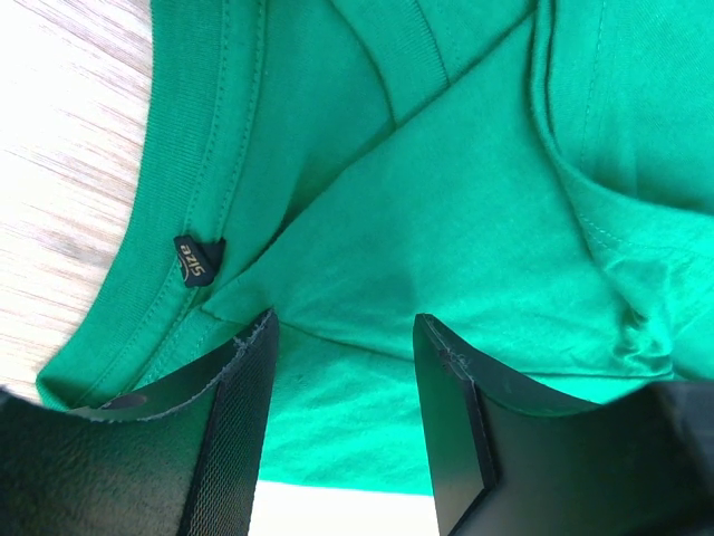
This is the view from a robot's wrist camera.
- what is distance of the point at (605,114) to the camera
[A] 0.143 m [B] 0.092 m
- [A] 0.143 m
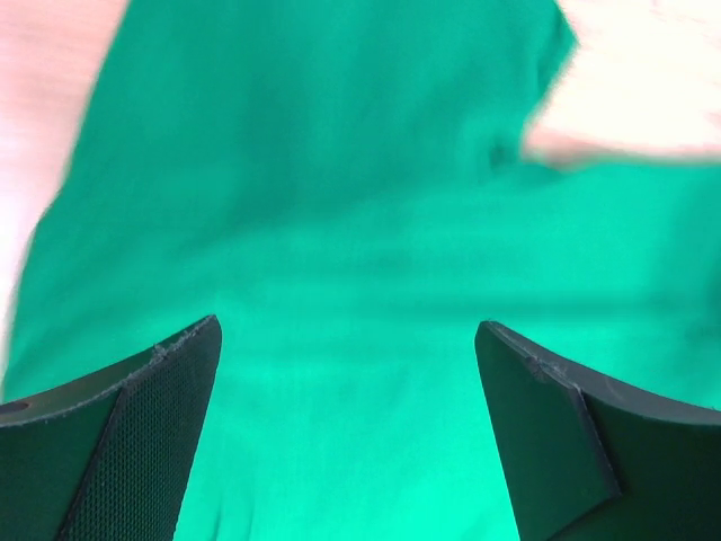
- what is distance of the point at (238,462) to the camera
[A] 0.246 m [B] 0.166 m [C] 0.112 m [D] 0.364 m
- [A] 0.246 m
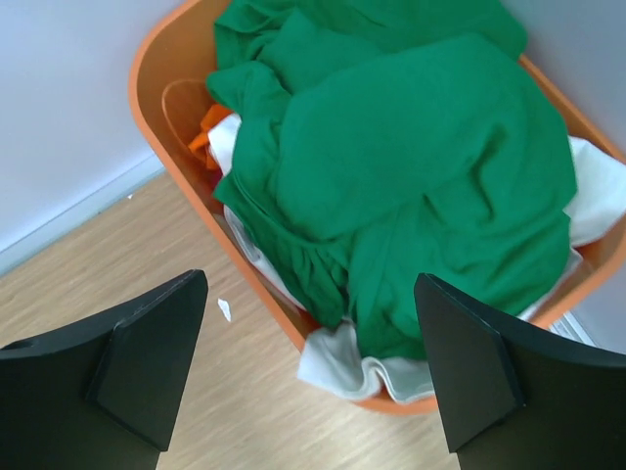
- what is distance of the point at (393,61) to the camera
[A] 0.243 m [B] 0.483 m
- [A] 0.243 m
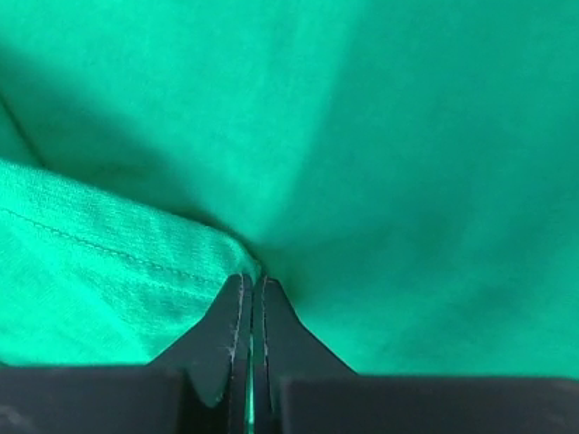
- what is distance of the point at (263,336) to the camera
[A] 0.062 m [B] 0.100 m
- [B] 0.100 m
